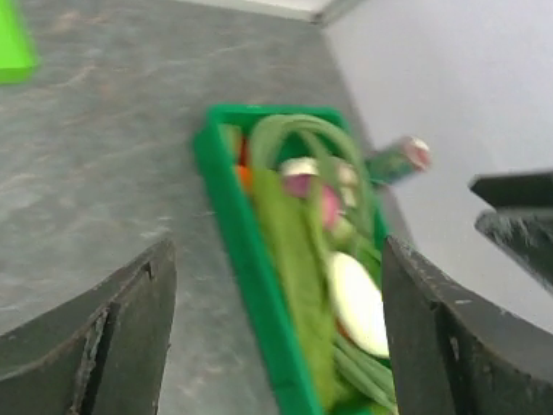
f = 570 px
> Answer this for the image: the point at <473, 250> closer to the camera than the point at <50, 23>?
no
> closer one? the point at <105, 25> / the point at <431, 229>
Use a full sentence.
Checking the point at <105, 25> against the point at <431, 229>, the one with less depth is the point at <105, 25>.
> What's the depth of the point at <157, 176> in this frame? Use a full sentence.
The point at <157, 176> appears at a camera distance of 24.1 inches.
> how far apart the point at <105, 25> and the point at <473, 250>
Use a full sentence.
The direct distance between the point at <105, 25> and the point at <473, 250> works out to 24.8 inches.
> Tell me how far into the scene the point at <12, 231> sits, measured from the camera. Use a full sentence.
The point at <12, 231> appears at a camera distance of 19.1 inches.
